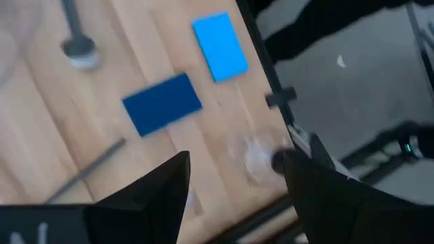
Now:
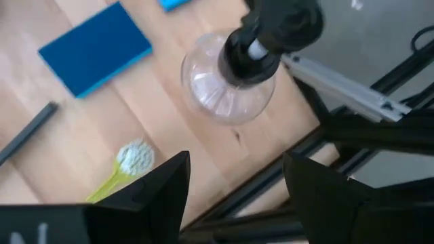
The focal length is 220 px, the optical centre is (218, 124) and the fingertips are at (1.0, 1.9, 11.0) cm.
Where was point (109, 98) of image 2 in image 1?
[162, 139]
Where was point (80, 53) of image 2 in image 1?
[150, 106]
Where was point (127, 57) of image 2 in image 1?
[182, 114]
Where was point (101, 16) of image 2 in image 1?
[171, 83]
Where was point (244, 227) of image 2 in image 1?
out of view
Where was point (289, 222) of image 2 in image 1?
out of view
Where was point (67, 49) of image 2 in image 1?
[142, 102]
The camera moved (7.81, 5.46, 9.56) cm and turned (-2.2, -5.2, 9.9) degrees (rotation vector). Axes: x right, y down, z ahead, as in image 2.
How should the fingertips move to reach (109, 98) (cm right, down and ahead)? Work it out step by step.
Match in image 1: (162, 139)
Lens distortion: small
Without the rotation = (162, 139) rotated by (2.2, 5.2, -9.9) degrees = (185, 138)
Disparity in x = 185 − 109 = 76 px
Pixels from centre = 185 − 218 = -33 px
Depth = (focal length × move right − pixels from centre × move ahead) / disparity = (220 × 7.81 − (-33) × 9.56) / 76 = (1718.2 − (-315.48)) / 76 = 2033.68 / 76 = 26.8 cm
Right of the camera = (x − centre x) × depth / focal length = (109 − 218) × 26.8 / 220 = -13.3 cm
Down from the camera = (y − centre y) × depth / focal length = (98 − 124) × 26.8 / 220 = -3.2 cm
Offset = (right, down, depth) − fingertips = (-13.3, -3.2, 26.8) − (1.0, 1.9, 11.0) = (-14.3, -5.1, 15.8) cm
Would the fingertips close on that exact spot? no
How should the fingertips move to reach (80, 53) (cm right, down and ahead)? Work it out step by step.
Match in image 1: (150, 106)
Lens distortion: small
Without the rotation = (150, 106) rotated by (2.2, 5.2, -9.9) degrees = (168, 108)
Disparity in x = 168 − 80 = 88 px
Pixels from centre = 168 − 218 = -50 px
Depth = (focal length × move right − pixels from centre × move ahead) / disparity = (220 × 7.81 − (-50) × 9.56) / 88 = (1718.2 − (-478)) / 88 = 2196.2 / 88 = 25.0 cm
Right of the camera ≈ -15.9 cm
Down from the camera ≈ -8.1 cm
Offset = (right, down, depth) − fingertips = (-15.9, -8.1, 25.0) − (1.0, 1.9, 11.0) = (-16.9, -10.0, 14.0) cm
Would the fingertips close on that exact spot? no
